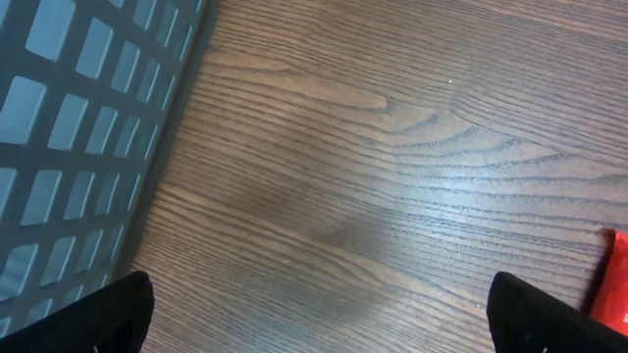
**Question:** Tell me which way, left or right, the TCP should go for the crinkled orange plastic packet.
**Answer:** Right, as far as I can tell.

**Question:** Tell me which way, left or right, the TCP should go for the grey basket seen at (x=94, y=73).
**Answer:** Left, as far as I can tell.

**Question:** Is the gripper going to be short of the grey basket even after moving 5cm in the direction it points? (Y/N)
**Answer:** Y

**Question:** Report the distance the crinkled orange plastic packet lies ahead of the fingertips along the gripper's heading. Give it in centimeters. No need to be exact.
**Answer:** 8cm forward.

